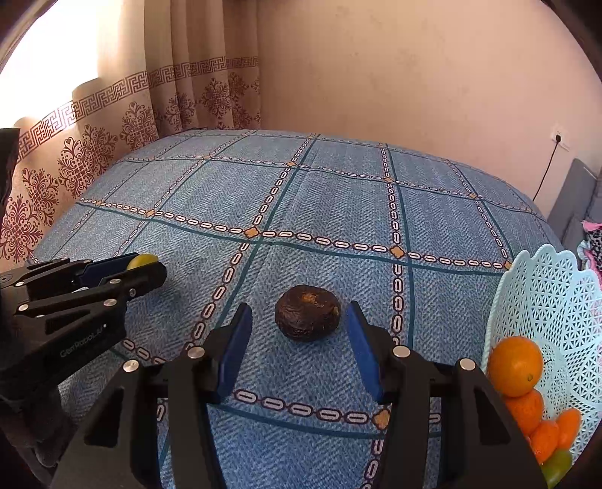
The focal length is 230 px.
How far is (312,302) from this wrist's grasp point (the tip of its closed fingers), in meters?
0.009

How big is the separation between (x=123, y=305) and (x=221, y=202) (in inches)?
6.27

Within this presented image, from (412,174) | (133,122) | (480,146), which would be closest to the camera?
(412,174)

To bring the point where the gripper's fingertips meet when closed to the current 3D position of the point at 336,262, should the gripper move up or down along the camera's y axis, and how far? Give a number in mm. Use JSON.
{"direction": "up", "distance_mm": 26}

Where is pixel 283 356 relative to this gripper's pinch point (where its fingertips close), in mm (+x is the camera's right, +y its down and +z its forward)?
(-10, 29, 1)

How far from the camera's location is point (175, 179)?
26.4 cm

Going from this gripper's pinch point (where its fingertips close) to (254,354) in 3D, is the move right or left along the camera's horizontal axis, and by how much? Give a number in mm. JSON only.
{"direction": "left", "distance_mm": 28}

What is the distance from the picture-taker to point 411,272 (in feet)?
0.557

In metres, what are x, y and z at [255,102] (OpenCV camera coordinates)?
(-0.191, -0.656, 0.878)

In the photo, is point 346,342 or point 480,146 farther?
point 480,146

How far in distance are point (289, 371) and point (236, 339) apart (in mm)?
51

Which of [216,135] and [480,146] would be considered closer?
[216,135]

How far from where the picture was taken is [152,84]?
1.266ft

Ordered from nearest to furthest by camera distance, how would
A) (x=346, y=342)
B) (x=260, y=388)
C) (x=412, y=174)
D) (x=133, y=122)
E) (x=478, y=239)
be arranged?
(x=260, y=388) → (x=346, y=342) → (x=478, y=239) → (x=412, y=174) → (x=133, y=122)

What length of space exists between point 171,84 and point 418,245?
65.0cm

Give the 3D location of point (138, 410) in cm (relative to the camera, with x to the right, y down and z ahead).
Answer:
(-4.9, 4.9, 4.5)

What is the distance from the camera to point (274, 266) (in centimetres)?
17.6

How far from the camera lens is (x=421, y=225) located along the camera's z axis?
0.206 meters

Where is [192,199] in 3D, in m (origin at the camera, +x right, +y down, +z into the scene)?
(-0.117, -0.054, 0.234)

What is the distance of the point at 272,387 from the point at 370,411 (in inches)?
2.30

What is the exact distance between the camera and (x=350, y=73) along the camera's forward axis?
0.740m

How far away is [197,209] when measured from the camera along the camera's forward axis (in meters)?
0.224

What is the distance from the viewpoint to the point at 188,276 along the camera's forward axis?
169 millimetres

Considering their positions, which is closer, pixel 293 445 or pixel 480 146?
pixel 293 445

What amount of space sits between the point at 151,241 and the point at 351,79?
96.8 centimetres

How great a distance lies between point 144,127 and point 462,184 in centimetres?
65.5

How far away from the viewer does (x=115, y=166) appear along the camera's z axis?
32.0 cm
